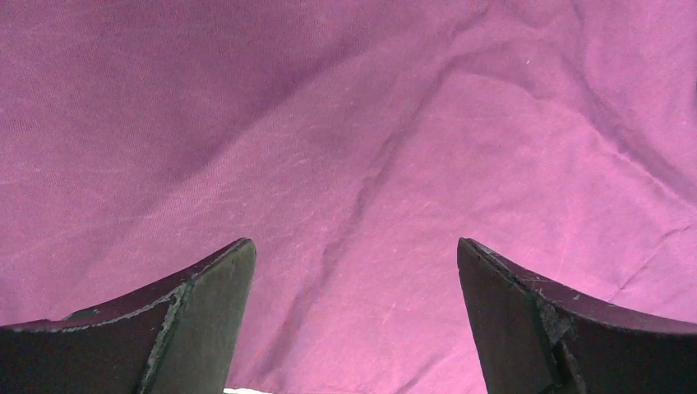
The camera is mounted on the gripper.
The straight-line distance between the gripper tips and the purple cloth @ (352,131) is 69 mm.
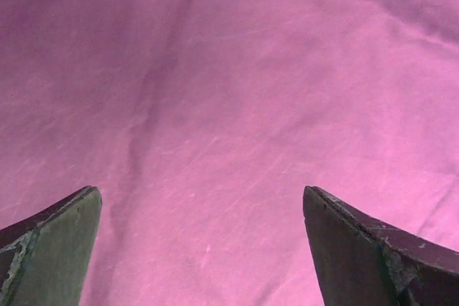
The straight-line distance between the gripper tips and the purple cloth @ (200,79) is 62 mm.
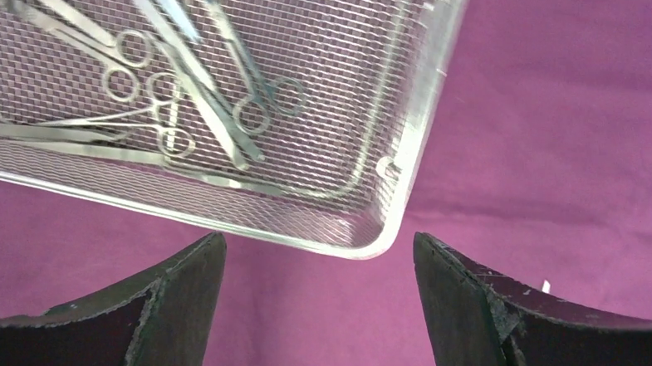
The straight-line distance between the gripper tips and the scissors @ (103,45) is 242 mm.
